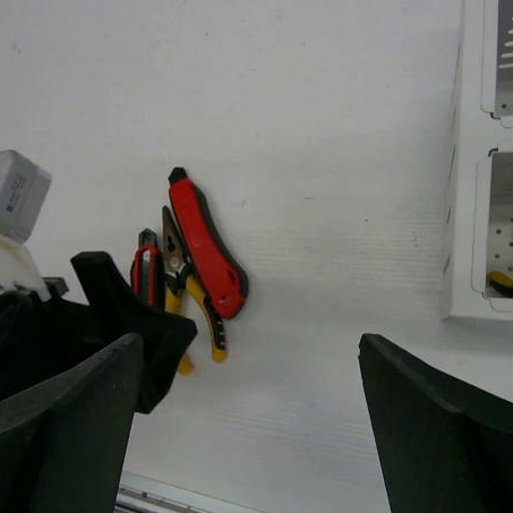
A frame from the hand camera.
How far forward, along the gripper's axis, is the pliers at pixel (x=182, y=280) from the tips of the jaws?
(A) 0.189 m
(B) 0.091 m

(A) 0.189 m

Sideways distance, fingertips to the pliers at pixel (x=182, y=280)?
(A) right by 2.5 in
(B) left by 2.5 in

(B) left by 2.5 in

